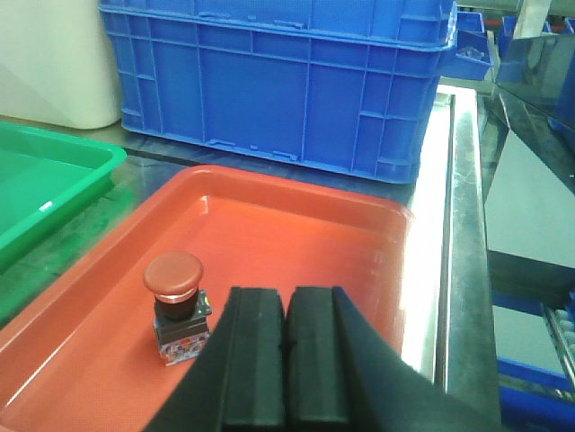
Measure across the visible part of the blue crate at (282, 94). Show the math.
Physical span ≈ 39.6 cm
Edges: (121, 84), (432, 105)
Span in pixels = √((432 − 121)² + (105 − 84)²) = 312 px
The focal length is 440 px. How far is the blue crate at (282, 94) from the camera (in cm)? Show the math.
Distance from the camera = focal length × physical span / span in pixels = 440 × 39.6 / 312 = 55.8 cm
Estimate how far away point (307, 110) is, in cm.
52.5
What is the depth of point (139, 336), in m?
0.335
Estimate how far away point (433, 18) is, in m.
0.434
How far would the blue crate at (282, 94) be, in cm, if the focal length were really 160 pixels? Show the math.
Distance from the camera = focal length × physical span / span in pixels = 160 × 39.6 / 312 = 20.3 cm
